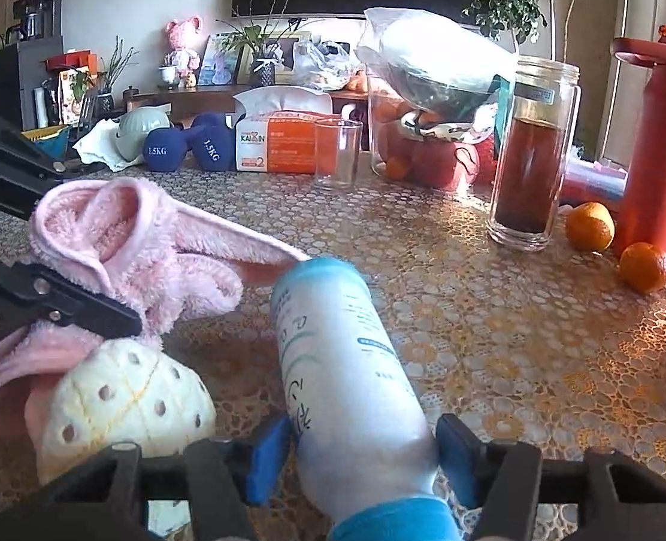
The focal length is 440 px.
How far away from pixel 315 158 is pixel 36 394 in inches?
17.97

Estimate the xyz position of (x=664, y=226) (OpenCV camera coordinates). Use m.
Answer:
(0.311, -0.051, 0.336)

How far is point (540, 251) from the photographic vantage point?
39.5 cm

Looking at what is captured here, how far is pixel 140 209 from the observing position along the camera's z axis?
15.2 cm

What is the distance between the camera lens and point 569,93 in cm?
32.5

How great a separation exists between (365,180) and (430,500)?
1.579 feet

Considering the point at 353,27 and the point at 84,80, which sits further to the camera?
the point at 84,80

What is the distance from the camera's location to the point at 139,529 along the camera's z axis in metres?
0.053

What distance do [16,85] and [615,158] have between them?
10.214 feet

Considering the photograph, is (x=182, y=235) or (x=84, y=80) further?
(x=84, y=80)

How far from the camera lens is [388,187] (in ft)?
1.779

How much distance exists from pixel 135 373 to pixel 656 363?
1.003 ft

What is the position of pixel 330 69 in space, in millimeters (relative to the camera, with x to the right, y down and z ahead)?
(-21, -815, 1679)

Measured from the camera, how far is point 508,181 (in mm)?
387

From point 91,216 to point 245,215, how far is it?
29.1 centimetres

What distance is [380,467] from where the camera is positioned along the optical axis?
11.8 centimetres

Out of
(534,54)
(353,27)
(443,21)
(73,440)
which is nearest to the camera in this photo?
(73,440)

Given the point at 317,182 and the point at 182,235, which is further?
the point at 317,182

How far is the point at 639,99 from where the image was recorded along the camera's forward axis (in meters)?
1.290

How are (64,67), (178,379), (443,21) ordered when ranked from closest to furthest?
1. (178,379)
2. (443,21)
3. (64,67)

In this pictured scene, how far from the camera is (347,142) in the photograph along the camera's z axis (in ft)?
1.745

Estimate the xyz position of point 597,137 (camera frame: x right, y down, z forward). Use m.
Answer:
(1.088, -0.587, 1.577)

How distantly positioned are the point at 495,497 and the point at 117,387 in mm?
113
